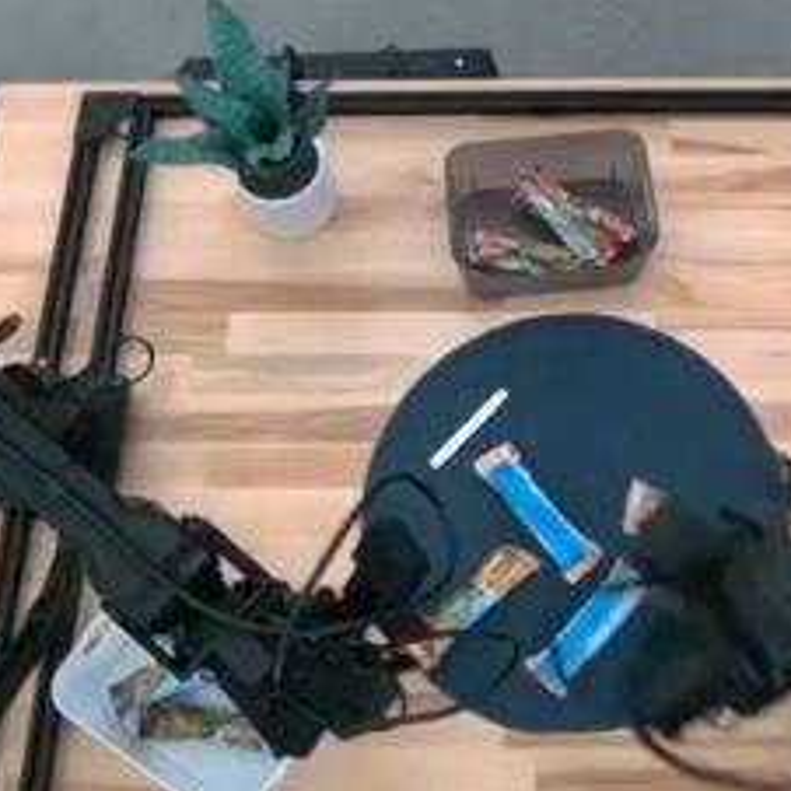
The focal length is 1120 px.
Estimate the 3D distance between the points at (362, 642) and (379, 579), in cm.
5.4
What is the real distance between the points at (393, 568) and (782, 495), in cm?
28.5
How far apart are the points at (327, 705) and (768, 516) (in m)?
0.336
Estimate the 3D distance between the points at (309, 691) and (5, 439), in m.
0.238
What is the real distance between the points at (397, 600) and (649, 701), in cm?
20.3
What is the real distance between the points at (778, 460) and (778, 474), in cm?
1.0
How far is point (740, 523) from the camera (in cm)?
82.3
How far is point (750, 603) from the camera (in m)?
0.644
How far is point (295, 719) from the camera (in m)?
0.686
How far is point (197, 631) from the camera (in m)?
0.702
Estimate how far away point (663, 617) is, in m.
0.818
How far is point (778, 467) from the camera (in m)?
0.810
